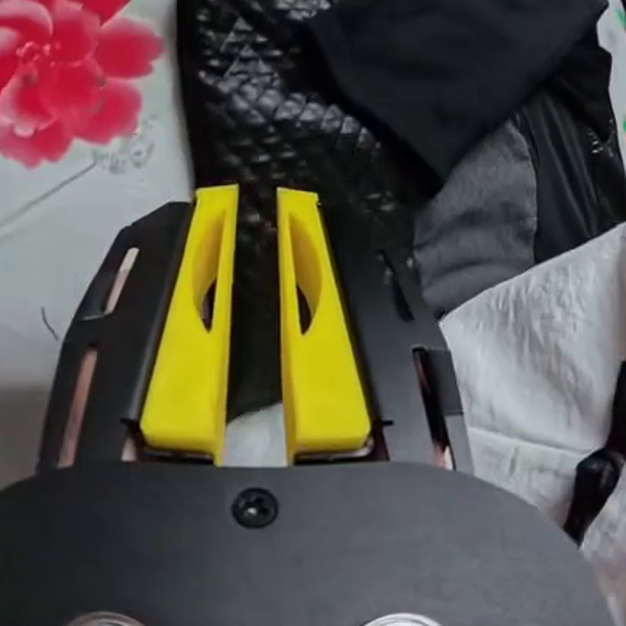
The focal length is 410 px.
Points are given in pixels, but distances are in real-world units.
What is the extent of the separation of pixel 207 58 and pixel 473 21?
0.680 ft

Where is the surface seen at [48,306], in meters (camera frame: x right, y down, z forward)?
(-0.125, 0.004, 0.172)

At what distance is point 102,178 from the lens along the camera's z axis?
172 mm

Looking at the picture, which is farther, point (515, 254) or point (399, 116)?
point (515, 254)

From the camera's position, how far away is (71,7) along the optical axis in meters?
0.145

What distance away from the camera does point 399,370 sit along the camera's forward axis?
0.079m

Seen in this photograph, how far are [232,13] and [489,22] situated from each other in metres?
0.207

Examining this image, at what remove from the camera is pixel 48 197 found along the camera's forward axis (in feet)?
0.529

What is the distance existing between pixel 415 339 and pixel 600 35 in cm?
64.8

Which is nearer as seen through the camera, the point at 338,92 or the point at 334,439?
the point at 334,439

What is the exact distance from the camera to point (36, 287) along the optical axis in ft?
0.548

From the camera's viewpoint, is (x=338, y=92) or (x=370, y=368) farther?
(x=338, y=92)

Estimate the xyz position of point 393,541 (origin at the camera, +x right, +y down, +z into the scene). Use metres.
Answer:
(0.012, 0.033, 0.055)

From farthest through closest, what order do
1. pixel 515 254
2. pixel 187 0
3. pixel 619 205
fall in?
pixel 619 205 → pixel 515 254 → pixel 187 0

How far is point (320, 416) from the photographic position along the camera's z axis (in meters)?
0.072

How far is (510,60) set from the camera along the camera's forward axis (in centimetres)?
25.6

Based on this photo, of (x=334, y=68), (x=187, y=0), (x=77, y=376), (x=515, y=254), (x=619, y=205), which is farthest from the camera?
(x=619, y=205)

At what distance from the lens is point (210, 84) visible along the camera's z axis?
17.5 centimetres

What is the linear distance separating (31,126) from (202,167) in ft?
0.297

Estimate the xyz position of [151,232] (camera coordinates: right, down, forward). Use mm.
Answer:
(-40, -19, 95)

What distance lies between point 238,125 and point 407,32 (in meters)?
0.137

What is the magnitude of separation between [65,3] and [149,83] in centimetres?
6.7

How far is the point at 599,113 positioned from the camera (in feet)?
1.181
